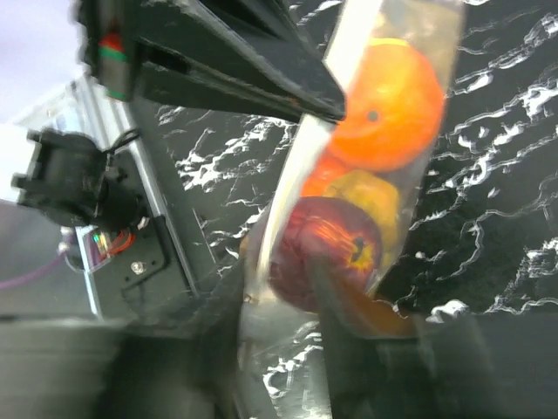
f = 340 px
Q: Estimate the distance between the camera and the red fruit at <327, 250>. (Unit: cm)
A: 16.0
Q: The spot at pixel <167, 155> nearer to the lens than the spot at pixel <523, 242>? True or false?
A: False
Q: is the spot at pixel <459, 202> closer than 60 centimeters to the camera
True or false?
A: True
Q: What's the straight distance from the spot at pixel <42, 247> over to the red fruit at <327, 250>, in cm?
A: 49.3
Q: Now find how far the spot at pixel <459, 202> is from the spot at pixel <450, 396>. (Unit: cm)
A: 34.3
